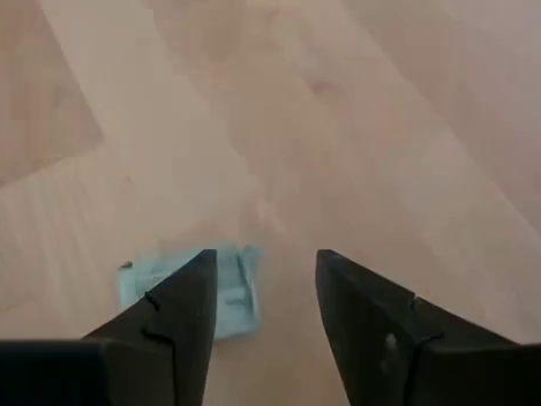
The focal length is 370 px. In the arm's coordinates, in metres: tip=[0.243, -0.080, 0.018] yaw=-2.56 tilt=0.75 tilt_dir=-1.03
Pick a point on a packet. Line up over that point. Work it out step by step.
Packet: pixel (235, 295)
Spot straight below the gripper: (252, 284)
Error right in the picture ≈ -0.006 m
Error up in the picture ≈ -0.004 m
Picture right, in the arm's axes = (cos(yaw), sin(yaw)) = (cos(-2.56), sin(-2.56)) = (-0.836, -0.549)
Picture up, in the arm's axes = (-sin(yaw), cos(yaw)) = (0.549, -0.836)
Move = error right × picture right + error up × picture up = -0.006 × (-0.836, -0.549) + (-0.004) × (0.549, -0.836) = (0.003, 0.007) m
New position = tip + move = (0.243, -0.080) + (0.003, 0.007) = (0.246, -0.073) m
Distance to move = √(0.003² + 0.007²) = 0.008 m
Lined up before the move (within 0.02 m)? 0.008 < 0.02, so yes
